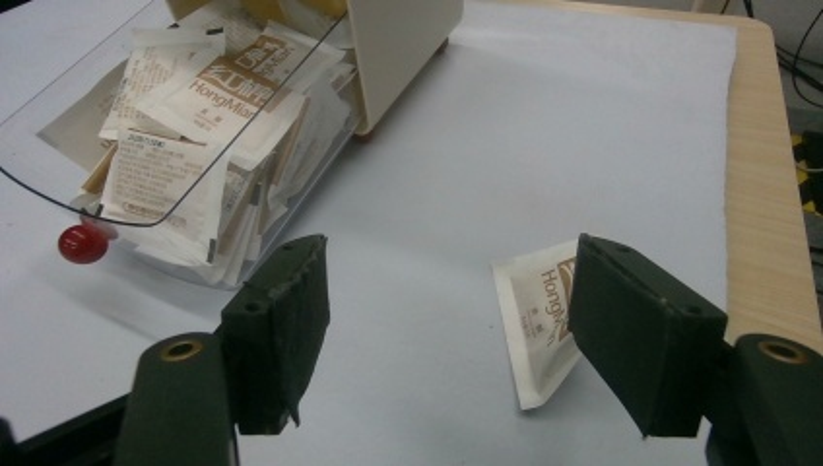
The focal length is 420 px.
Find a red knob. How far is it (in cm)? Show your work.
Location: (82, 241)
Endpoints: (83, 224), (83, 263)
Span in the image = 263 - 224 = 39 px
Actual span: about 1.7 cm
Depth = focal length * actual span / span in the image = 420 * 1.7 / 39 = 18.3 cm
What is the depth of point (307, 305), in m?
0.084
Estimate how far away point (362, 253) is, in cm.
20.8
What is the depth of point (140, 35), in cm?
21.9
